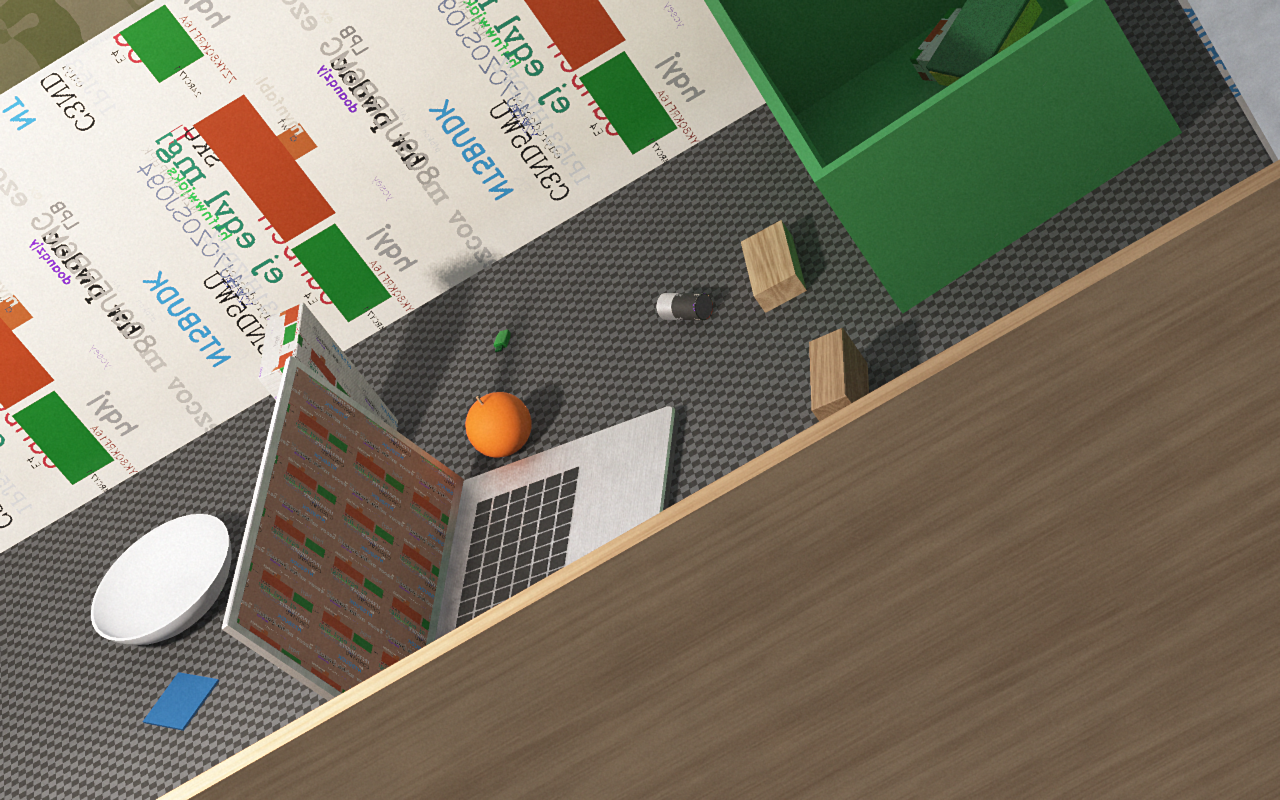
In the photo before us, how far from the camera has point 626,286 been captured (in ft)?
12.035

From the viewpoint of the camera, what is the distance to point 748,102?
12.539 ft

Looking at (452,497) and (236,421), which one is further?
(236,421)

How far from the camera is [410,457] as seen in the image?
3.516 meters

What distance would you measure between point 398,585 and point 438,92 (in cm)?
59.5

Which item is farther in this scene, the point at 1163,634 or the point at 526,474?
the point at 526,474

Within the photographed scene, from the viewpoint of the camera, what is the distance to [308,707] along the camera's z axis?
345.0 centimetres

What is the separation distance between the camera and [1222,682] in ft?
9.764

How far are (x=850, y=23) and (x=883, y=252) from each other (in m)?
0.398

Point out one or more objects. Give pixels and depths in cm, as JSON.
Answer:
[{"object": "laptop", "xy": [414, 531], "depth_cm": 346.2}, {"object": "battery", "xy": [684, 306], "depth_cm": 355.0}]

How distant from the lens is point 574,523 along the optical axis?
3.415m

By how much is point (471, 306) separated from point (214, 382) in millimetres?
308

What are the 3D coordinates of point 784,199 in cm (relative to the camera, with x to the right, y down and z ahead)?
(14.0, -19.5, 363.1)

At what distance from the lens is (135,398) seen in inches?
153.73

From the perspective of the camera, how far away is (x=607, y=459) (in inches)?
136.17

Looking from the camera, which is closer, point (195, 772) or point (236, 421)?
point (195, 772)

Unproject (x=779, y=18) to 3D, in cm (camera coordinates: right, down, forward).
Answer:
(13.7, -37.3, 365.9)

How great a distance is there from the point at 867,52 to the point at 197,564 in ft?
2.742
